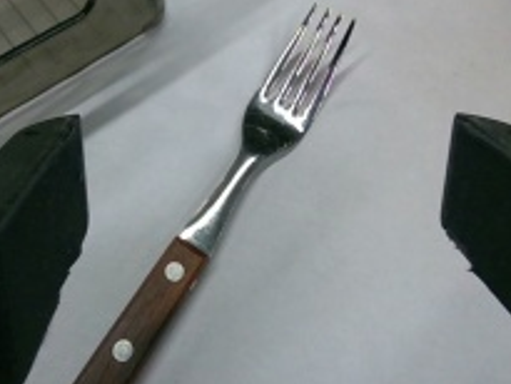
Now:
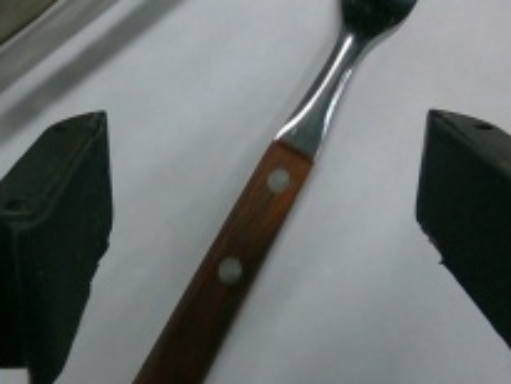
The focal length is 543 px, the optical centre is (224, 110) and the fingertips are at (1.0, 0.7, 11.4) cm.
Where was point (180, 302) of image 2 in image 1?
[81, 375]
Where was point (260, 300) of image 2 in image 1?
out of view
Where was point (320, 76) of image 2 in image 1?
[221, 185]
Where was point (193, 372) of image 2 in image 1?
out of view
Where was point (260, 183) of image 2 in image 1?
[158, 275]
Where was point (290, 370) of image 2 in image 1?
out of view
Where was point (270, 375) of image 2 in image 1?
out of view
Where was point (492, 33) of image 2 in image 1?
[369, 159]
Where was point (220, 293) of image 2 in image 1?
[114, 369]
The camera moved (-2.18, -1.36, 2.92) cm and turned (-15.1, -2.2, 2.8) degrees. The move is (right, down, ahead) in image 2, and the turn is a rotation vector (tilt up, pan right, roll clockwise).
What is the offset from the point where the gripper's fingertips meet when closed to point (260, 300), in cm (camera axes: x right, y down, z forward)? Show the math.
Match in image 1: out of view, so can't triangulate
Depth ~ 14.6 cm
Right of the camera = (x - centre x) * depth / focal length = (260 - 224) * 14.6 / 543 = 1.0 cm
Down from the camera = (y - centre y) * depth / focal length = (300 - 110) * 14.6 / 543 = 5.1 cm
Offset = (right, down, depth) - fingertips = (1.0, 5.1, 14.6) - (1.0, 0.7, 11.4) = (0.0, 4.4, 3.2) cm
Between the fingers? no
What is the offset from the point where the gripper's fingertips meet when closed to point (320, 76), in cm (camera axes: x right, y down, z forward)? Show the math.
Match in image 1: (221, 185)
Lens distortion: small
With the camera's turn undone = (221, 185) rotated by (15.1, 2.2, -2.8) degrees = (242, 41)
Shift in x = 242 - 320 = -78 px
Pixels from centre = 242 - 224 = 18 px
Depth = (focal length * move right - pixels from centre * move ahead) / shift = (543 * (-2.18) - 18 * 2.92) / (-78) = (-1183.74 - 52.56) / (-78) = -1236.3 / (-78) = 15.8 cm
Right of the camera = (x - centre x) * depth / focal length = (320 - 224) * 15.8 / 543 = 2.8 cm
Down from the camera = (y - centre y) * depth / focal length = (76 - 110) * 15.8 / 543 = -1.0 cm
Offset = (right, down, depth) - fingertips = (2.8, -1.0, 15.8) - (1.0, 0.7, 11.4) = (1.8, -1.7, 4.4) cm
Between the fingers? no
